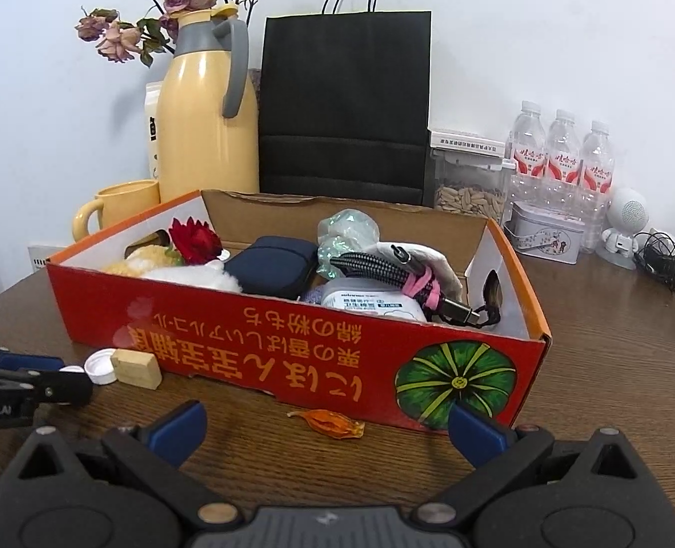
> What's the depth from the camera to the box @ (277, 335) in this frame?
17.9 cm
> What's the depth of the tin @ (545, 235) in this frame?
45.8 cm
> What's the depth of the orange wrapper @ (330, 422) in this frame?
17.9 cm
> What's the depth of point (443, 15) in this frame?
49.1 cm
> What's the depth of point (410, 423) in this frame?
18.3 cm
